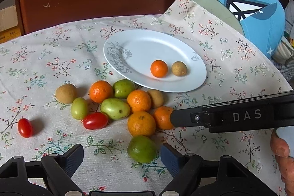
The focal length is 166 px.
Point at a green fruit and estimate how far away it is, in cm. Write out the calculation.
Position in the image: (142, 148)
Edge pixels: (136, 162), (148, 137)
Size in the image = √((148 − 136)² + (162 − 137)²) = 28 px
Real size ≈ 2.9 cm
Distance from the camera = focal length × real size / size in the image = 166 × 2.9 / 28 = 17.2 cm
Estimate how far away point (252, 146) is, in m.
0.204
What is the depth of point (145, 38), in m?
0.351
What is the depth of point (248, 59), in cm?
29.1
